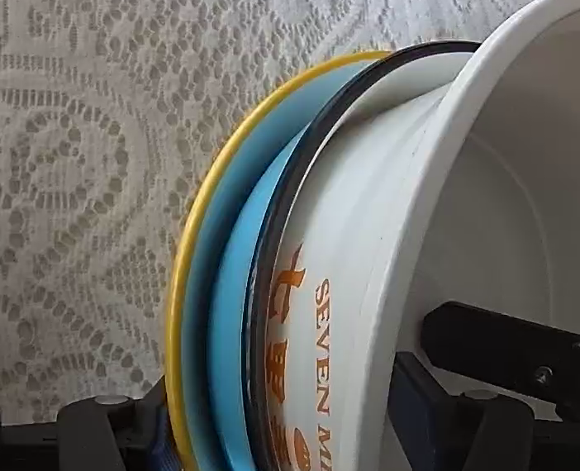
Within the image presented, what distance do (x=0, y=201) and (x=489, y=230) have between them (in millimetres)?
143

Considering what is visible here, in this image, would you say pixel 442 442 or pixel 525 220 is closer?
pixel 442 442

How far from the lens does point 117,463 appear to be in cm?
7.9

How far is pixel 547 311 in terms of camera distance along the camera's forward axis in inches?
7.32

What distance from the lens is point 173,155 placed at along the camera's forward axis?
0.20 meters

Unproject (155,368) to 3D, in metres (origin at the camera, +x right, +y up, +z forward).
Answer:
(-0.040, -0.040, 0.179)

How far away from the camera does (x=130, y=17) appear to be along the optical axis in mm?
196

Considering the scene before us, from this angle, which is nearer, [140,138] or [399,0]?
[140,138]

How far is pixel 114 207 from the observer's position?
0.598 feet

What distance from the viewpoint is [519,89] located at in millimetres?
154

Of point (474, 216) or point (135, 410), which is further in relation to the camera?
point (474, 216)

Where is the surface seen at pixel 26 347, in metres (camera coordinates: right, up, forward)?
(-0.074, -0.032, 0.161)

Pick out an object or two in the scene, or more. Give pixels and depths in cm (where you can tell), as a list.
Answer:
- white bowl (578, 187): 16.6 cm
- yellow-rimmed plate (200, 203)
- blue plate (231, 302)

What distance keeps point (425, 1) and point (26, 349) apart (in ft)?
0.75

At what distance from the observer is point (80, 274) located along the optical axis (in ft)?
0.57

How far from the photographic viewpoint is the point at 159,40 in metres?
0.20

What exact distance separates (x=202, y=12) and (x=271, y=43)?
2.9 cm

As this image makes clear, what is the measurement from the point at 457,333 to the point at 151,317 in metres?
0.09
